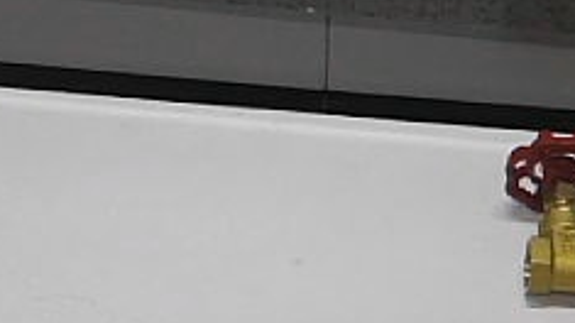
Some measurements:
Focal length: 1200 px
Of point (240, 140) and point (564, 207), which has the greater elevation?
Point (564, 207).
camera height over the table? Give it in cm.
33.5 cm.
